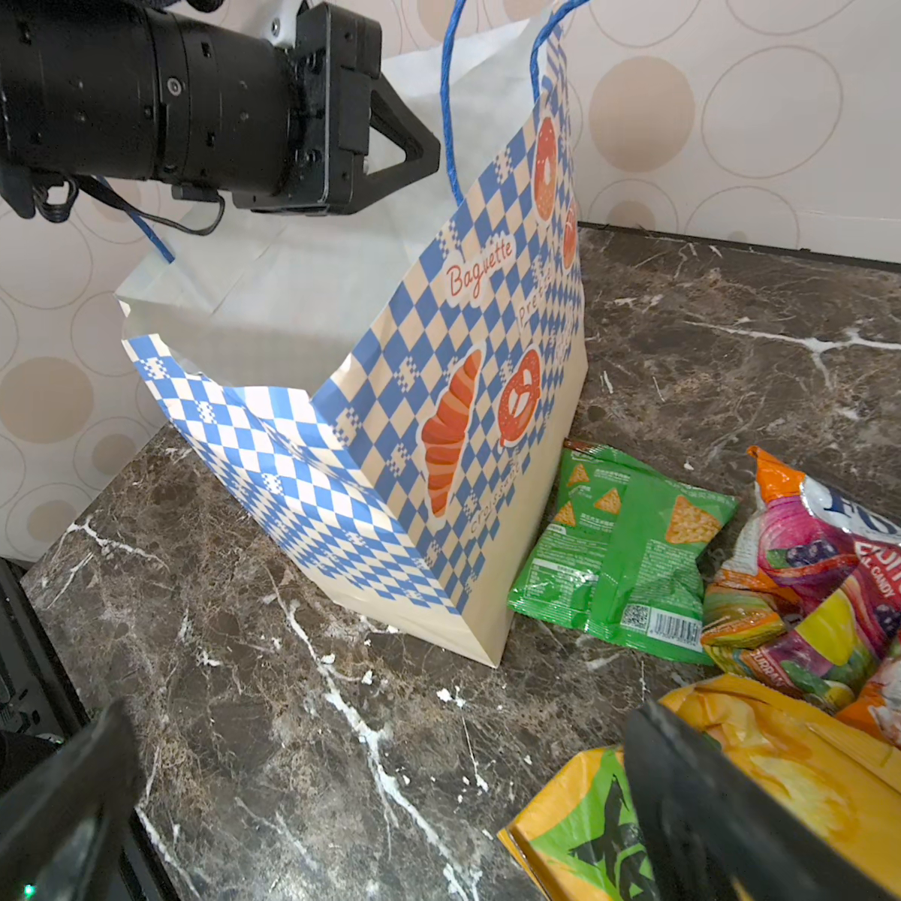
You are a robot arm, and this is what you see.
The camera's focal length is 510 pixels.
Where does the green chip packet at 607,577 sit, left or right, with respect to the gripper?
right
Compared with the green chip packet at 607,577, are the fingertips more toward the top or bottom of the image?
bottom
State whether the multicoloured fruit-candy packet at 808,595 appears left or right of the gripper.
right
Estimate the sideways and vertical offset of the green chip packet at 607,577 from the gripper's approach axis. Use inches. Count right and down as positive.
5.9, 5.3
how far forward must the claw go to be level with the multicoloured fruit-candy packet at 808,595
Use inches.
6.4
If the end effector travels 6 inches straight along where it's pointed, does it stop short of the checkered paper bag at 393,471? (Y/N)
N
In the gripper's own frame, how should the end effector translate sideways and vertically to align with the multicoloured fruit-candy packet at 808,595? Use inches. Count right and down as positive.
9.9, 4.7
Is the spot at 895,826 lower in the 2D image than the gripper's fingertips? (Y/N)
Y
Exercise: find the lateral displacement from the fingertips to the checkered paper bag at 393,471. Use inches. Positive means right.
0.2
